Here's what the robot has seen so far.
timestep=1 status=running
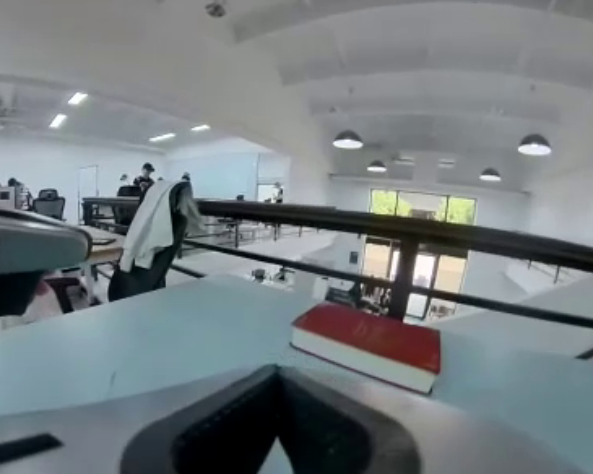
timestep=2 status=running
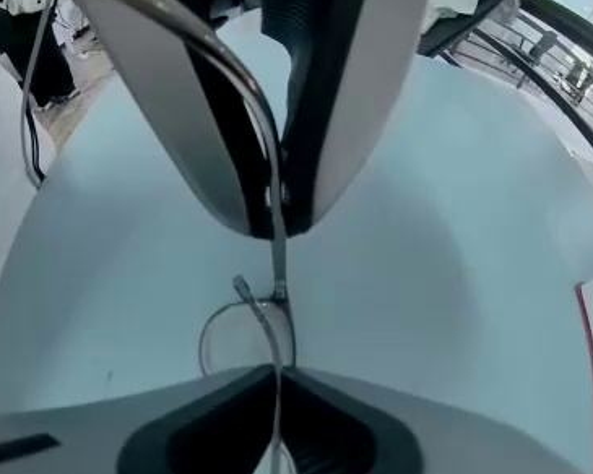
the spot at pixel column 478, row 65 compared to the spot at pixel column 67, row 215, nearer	The spot at pixel column 67, row 215.
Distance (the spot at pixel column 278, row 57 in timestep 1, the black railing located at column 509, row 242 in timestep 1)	4.84 m.
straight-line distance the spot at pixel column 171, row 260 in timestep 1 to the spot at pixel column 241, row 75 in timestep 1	4.13 m.
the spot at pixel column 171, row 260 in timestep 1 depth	0.89 m.
